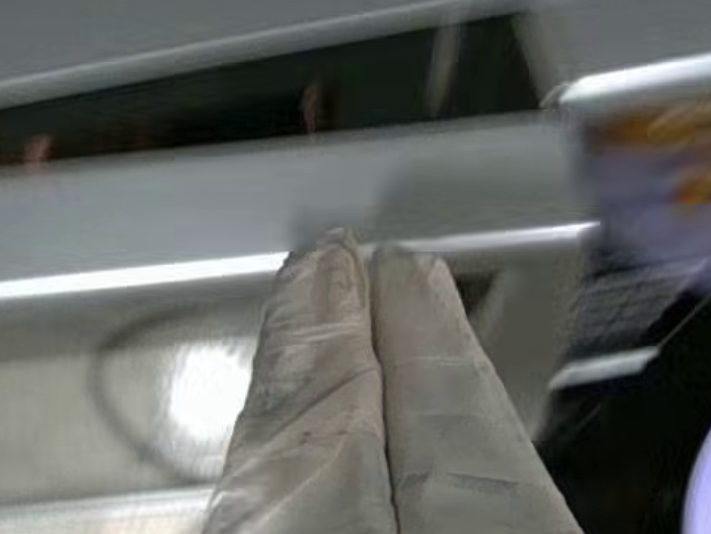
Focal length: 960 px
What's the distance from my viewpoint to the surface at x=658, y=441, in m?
0.484 m
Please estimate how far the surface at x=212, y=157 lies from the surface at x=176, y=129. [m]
0.013 m
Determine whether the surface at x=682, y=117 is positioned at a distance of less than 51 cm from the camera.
yes
